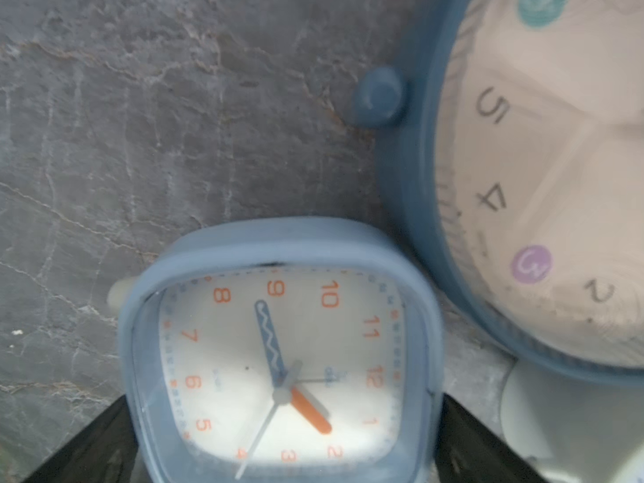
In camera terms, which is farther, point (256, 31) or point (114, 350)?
point (114, 350)

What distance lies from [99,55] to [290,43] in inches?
2.44

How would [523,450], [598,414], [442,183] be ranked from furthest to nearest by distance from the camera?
[523,450], [598,414], [442,183]

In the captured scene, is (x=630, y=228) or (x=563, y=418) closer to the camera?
(x=630, y=228)

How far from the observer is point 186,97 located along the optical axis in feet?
0.303

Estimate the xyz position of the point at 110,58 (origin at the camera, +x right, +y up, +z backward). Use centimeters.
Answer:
(-6.9, 5.6, -8.7)

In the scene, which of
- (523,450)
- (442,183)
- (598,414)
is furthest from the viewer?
(523,450)

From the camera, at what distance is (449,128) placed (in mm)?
71

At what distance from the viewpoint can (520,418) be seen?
12.2cm

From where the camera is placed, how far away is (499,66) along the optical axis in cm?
7.1

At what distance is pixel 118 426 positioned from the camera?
7.5 cm

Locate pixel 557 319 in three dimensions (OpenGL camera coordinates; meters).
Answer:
(0.065, -0.020, -0.092)

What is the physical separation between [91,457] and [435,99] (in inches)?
4.37

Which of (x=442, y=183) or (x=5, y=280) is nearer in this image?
(x=442, y=183)

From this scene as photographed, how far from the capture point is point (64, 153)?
3.68 inches

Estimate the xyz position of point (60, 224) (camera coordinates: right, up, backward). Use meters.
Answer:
(-0.099, 0.006, -0.100)

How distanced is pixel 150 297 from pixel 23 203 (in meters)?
0.074

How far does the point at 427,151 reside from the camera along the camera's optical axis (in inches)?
2.82

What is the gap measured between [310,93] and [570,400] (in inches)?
4.92

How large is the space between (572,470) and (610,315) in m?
0.047

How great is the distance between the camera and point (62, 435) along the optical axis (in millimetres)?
127

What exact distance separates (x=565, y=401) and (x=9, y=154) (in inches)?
8.12

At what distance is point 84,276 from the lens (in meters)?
0.106
